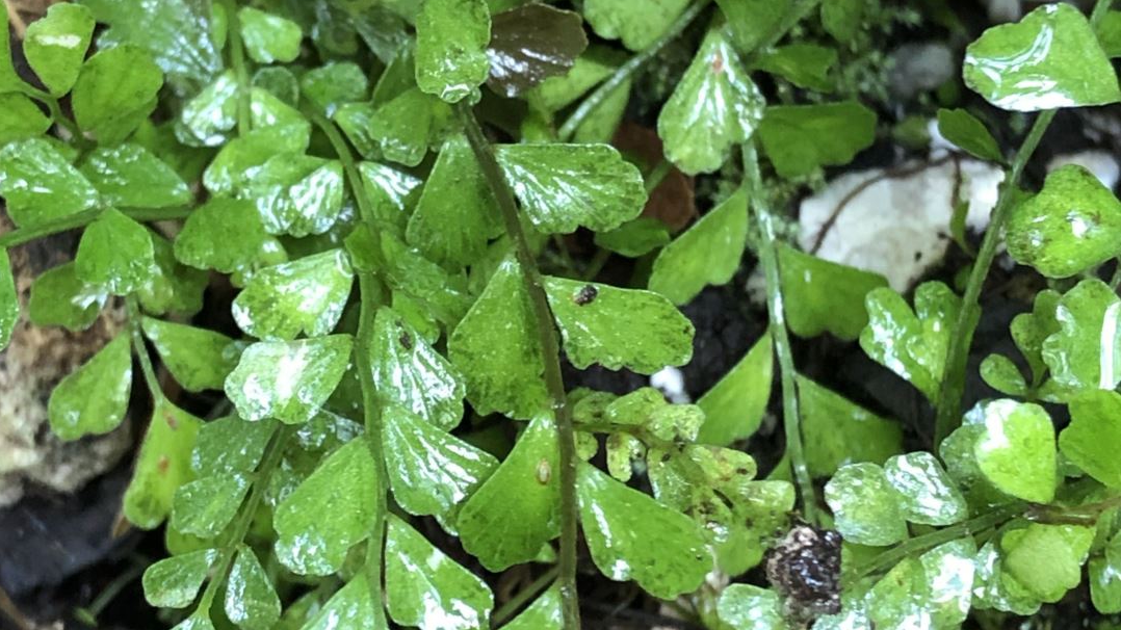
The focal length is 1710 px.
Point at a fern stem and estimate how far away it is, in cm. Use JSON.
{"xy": [565, 577], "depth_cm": 13.2}
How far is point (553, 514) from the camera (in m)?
0.13
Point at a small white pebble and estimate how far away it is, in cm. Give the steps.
Location: (897, 215)
Edge pixels: (799, 241), (999, 186)
Apparent span = √((999 - 799)² + (241 - 186)²) = 207 px
Real span ≈ 2.0 cm
Depth = focal length × real span / apparent span = 1710 × 2.0 / 207 = 16.5 cm
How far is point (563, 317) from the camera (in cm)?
13.1
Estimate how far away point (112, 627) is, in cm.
17.0
